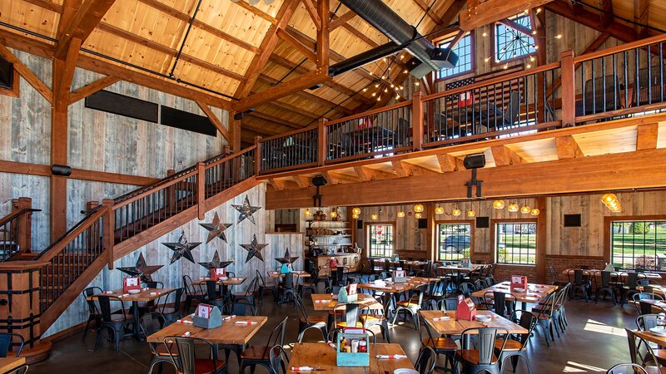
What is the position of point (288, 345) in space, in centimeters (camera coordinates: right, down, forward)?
(-71, 254, 627)

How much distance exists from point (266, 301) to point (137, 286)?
375cm

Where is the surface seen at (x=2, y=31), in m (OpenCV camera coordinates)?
(-6.52, -3.08, 7.72)

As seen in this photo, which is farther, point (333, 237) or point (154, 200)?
point (333, 237)

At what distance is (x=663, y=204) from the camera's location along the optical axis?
1084 cm

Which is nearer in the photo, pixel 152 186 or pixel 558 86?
pixel 152 186

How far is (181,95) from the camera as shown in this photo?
10.6 m

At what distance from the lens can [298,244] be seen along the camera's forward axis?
39.7 ft

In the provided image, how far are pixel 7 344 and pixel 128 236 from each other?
4.59 metres

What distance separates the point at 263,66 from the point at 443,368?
893 centimetres

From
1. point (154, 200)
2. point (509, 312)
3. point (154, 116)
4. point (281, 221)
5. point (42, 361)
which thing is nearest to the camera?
point (42, 361)

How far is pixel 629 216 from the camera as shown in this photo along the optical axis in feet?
37.2

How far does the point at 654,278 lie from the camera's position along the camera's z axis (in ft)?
32.5

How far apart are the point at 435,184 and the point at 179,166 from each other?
689 cm

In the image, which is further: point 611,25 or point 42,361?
point 611,25

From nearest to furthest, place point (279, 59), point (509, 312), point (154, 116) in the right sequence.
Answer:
point (509, 312) → point (154, 116) → point (279, 59)

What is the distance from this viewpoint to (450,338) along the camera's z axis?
17.4 ft

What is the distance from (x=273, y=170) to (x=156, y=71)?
3.85 metres

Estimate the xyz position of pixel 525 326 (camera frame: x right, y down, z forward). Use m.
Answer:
(2.51, 1.82, 5.11)

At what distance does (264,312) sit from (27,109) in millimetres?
6475

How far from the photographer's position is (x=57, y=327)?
21.5ft

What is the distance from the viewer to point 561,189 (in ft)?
20.1

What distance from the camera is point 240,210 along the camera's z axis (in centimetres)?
1037
